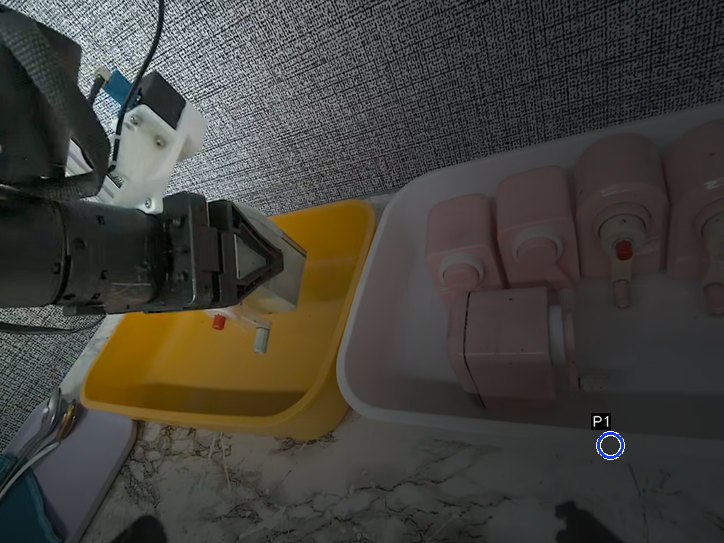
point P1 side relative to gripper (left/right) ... Right.
